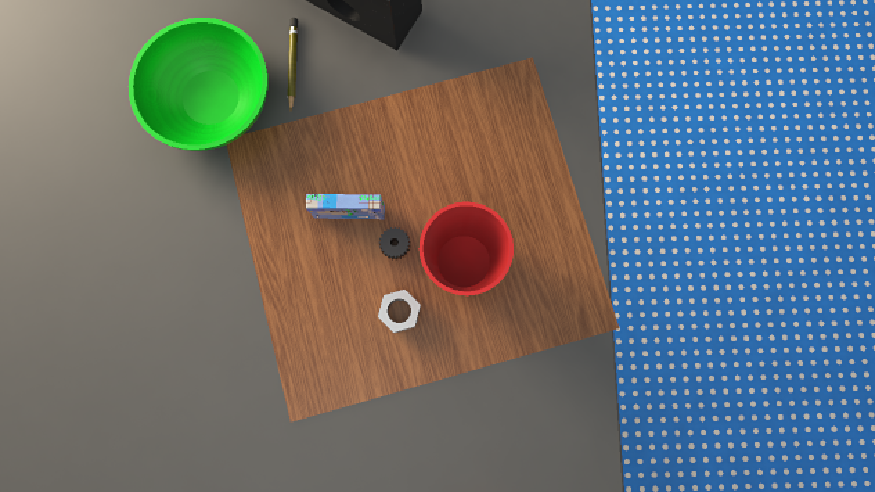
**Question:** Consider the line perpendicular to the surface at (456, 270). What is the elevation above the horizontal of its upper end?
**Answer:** 90 deg

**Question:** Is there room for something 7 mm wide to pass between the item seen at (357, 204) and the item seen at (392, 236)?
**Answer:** Yes

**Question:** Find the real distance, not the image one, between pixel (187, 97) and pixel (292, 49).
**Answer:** 105 mm

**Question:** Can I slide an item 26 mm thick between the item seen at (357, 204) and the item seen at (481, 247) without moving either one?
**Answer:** Yes

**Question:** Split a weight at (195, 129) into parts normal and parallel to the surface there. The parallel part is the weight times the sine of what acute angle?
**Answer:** 34 deg

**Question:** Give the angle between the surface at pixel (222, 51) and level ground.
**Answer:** 41 deg

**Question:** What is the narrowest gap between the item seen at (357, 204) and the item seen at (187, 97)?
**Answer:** 80 mm

